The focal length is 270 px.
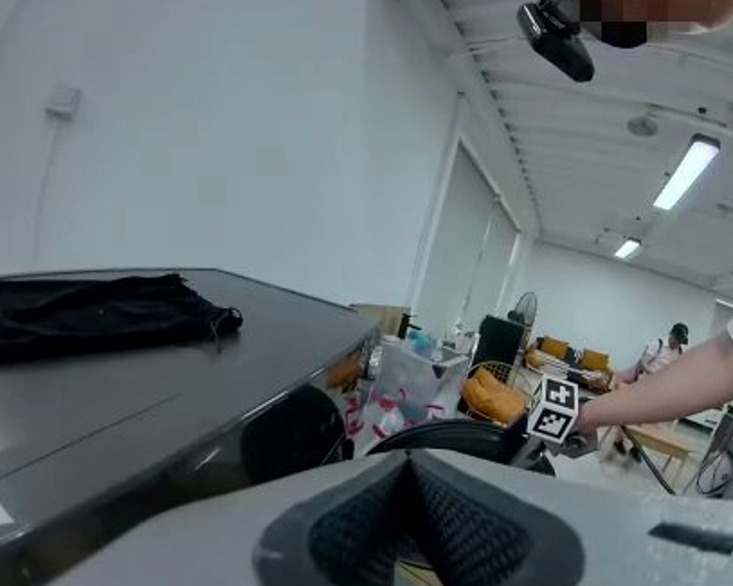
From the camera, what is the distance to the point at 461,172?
8.353ft

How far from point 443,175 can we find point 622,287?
4910mm

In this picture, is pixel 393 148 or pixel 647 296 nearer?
pixel 393 148

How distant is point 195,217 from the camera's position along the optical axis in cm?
86.3

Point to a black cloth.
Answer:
[58,309]

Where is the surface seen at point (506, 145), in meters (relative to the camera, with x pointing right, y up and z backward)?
(1.479, 1.649, -2.569)

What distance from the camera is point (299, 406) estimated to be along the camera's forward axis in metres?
0.222

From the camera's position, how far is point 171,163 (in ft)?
2.488

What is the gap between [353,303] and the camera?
159.2 cm

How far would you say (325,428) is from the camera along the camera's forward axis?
11.23 inches

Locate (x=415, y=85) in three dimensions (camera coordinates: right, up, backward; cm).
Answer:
(26.5, 129.0, -147.0)

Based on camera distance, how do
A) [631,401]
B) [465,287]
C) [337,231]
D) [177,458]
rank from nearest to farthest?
[177,458]
[631,401]
[337,231]
[465,287]

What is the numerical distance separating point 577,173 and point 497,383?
2673 mm

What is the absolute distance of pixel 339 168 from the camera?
1260mm

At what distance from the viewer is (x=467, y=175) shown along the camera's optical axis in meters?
2.653

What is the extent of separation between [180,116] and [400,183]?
4.005 ft

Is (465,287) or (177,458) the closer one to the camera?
(177,458)

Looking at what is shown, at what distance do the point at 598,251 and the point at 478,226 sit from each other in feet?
10.842
